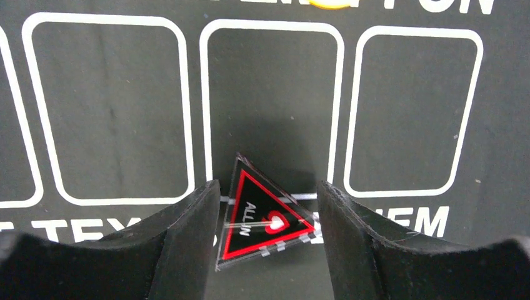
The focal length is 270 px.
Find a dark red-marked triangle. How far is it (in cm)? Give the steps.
Position in the image: (267, 223)
Opposite edges: (231, 213), (312, 226)
Apparent size = √((312 − 231)² + (226 − 213)²) = 82 px
Physical size ≈ 4.8 cm
Distance = focal length × physical size / apparent size = 270 × 4.8 / 82 = 15.8 cm
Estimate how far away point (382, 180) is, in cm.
16.2
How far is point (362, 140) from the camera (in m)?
0.153
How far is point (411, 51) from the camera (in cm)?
14.2
